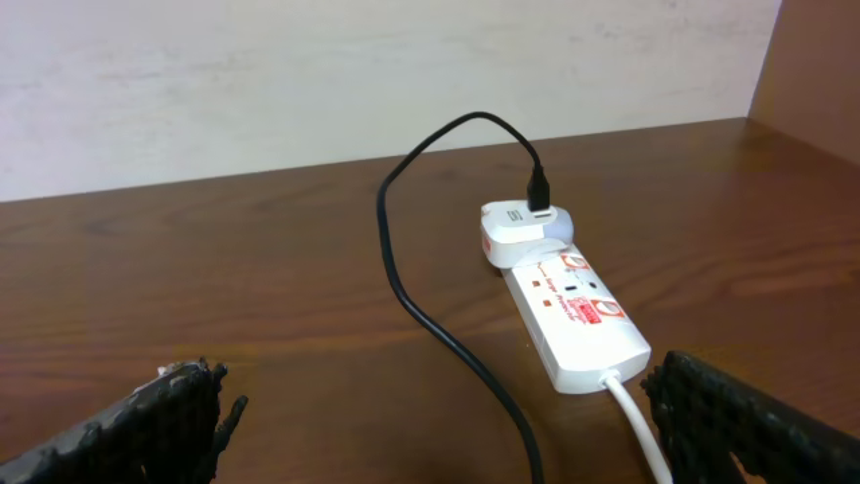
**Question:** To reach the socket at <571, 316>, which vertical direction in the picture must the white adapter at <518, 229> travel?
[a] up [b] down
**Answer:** b

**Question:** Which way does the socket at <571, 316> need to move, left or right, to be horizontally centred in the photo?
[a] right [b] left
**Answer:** b

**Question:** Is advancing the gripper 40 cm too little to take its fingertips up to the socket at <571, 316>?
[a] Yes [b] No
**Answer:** b

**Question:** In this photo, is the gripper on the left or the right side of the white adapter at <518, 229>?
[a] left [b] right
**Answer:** a

